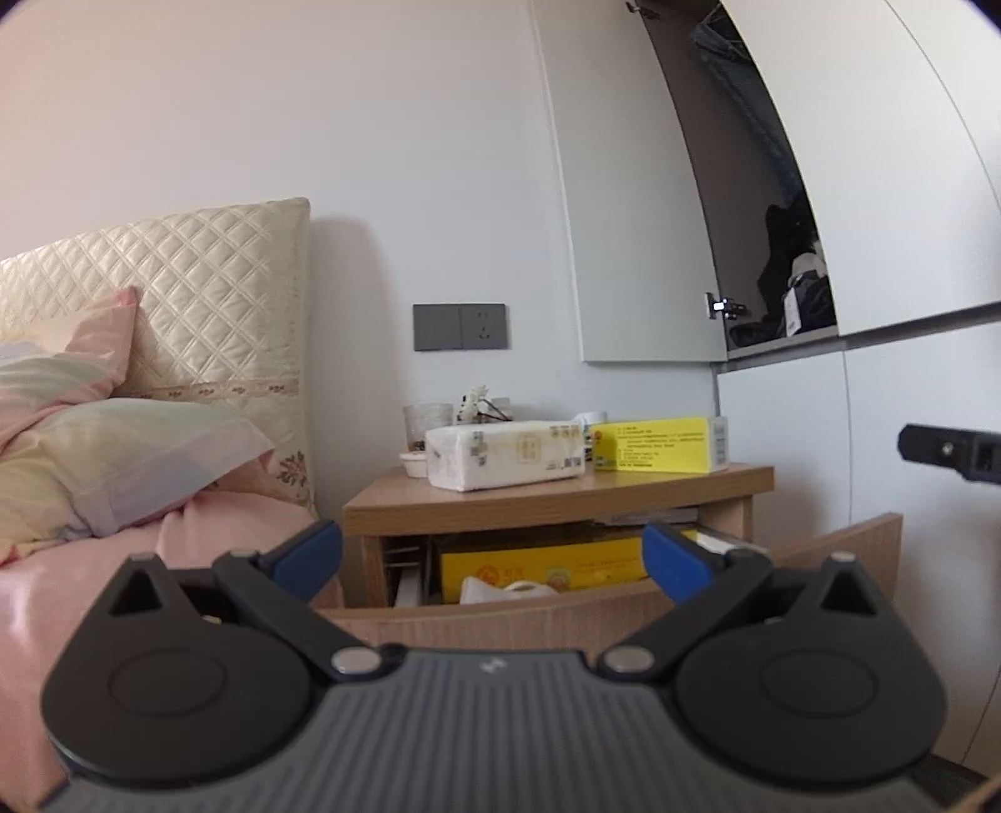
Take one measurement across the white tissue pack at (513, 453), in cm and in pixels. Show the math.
Actual span ≈ 15.7 cm
Edges: (426, 460), (584, 449)
Span in the image = sqrt((584 - 426)^2 + (460 - 449)^2) = 158 px
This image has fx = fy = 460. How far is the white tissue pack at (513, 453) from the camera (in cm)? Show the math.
Depth = focal length * actual span / span in the image = 460 * 15.7 / 158 = 45.7 cm
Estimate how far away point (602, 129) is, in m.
0.90
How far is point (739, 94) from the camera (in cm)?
94.1
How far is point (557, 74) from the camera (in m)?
0.88
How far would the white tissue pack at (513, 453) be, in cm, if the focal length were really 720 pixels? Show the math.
Depth = focal length * actual span / span in the image = 720 * 15.7 / 158 = 71.5 cm
